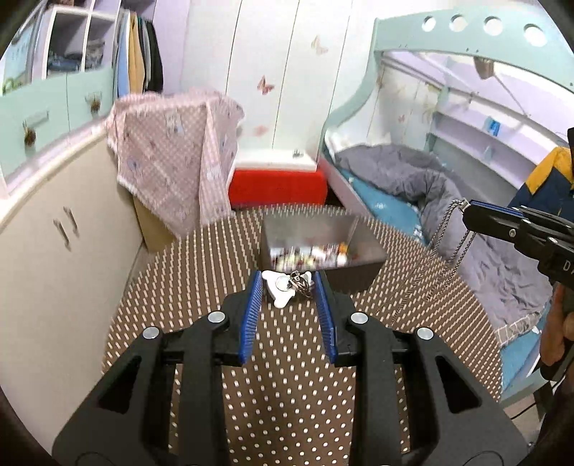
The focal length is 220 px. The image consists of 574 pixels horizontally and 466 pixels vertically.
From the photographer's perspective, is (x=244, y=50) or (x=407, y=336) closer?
(x=407, y=336)

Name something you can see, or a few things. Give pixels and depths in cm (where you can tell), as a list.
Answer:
- dark metal box [353,267]: 23.2 cm
- brown dotted table [201,287]: 25.4 cm
- metal ring [301,284]
- pink checked cloth [176,151]: 82.1 cm
- grey duvet [413,186]: 109.9 cm

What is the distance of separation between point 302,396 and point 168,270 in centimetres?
22.7

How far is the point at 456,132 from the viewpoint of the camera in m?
1.46

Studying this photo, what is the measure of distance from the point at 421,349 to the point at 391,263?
309mm

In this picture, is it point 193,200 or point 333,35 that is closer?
point 193,200

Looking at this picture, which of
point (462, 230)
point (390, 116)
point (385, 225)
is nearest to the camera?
point (385, 225)

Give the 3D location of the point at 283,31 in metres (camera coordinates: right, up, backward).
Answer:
(-0.031, 1.321, -1.110)

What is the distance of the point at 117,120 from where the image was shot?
655 mm

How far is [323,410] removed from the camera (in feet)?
0.50

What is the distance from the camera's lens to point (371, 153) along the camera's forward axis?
56.60 inches

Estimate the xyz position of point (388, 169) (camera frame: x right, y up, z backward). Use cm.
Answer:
(62.9, 32.9, -127.1)

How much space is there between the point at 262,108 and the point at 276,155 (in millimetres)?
372

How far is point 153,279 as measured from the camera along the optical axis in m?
0.25

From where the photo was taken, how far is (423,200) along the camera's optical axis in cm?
109.1

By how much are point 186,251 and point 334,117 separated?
1614 millimetres

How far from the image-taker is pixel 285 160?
1496 millimetres

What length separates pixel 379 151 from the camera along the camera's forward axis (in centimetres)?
144.9
